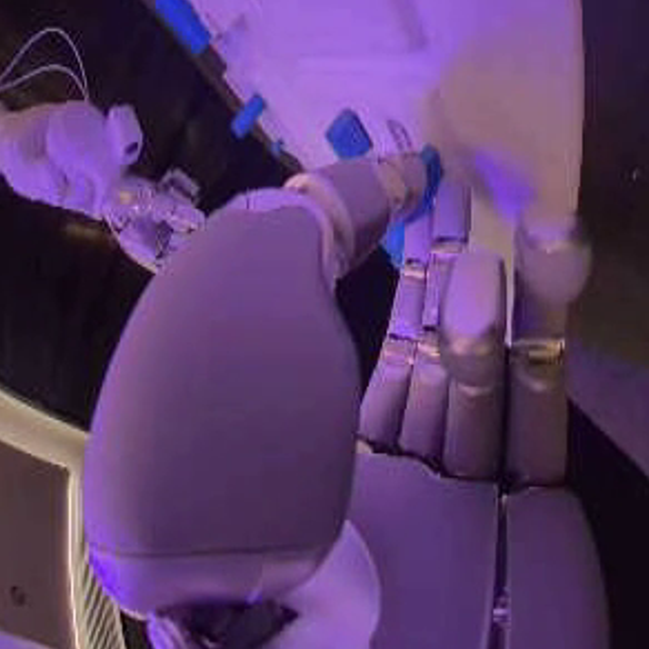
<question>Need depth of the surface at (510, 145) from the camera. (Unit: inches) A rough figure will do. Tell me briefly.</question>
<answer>The surface at (510, 145) has a depth from the camera of 3 inches.</answer>
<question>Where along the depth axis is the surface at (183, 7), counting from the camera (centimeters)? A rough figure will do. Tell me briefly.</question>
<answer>The surface at (183, 7) has a depth from the camera of 17 centimeters.</answer>
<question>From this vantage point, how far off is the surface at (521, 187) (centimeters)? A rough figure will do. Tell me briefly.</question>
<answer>The depth of the surface at (521, 187) is 9 centimeters.</answer>
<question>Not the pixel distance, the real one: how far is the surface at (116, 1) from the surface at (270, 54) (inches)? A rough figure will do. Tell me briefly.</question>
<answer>The real-world distance between the surface at (116, 1) and the surface at (270, 54) is approximately 21 inches.</answer>
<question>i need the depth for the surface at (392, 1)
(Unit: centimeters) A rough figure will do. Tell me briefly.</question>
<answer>The surface at (392, 1) is at a depth of 6 centimeters.</answer>
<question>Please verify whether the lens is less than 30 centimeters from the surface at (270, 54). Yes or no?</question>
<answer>Yes.</answer>
